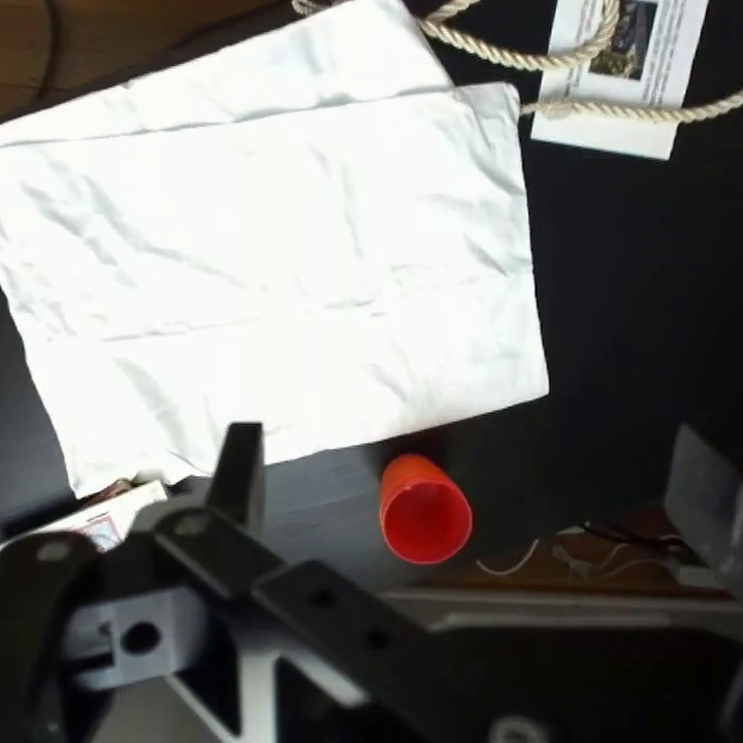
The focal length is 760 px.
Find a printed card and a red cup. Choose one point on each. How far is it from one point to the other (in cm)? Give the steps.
Printed card: at (596, 135), depth ≈ 66.0 cm
Red cup: at (424, 516), depth ≈ 69.7 cm
Gap across the image ≈ 36.9 cm
Depth gap = 69.7 - 66.0 = 3.7 cm
Straight-line distance = √(gap across the image² + depth gap²) = √(36.9² + 3.7²) = 37.1 cm
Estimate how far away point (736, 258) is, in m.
0.690
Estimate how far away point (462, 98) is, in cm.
64.4
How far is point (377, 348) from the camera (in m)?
0.694
